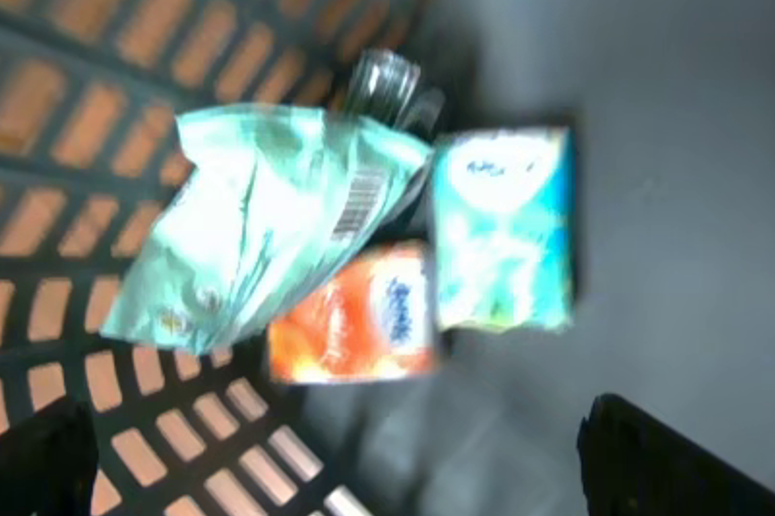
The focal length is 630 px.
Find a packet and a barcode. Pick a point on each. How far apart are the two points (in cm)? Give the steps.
Packet: at (502, 181), depth ≈ 24.0 cm
Barcode: at (363, 198), depth ≈ 20.5 cm
Gap in the image plane ≈ 5.5 cm
Depth gap = 24.0 - 20.5 = 3.5 cm
Distance = √(gap in the image plane² + depth gap²) = √(5.5² + 3.5²) = 6.5 cm
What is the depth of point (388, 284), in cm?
25.9
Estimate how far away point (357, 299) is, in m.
0.263
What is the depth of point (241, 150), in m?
0.191
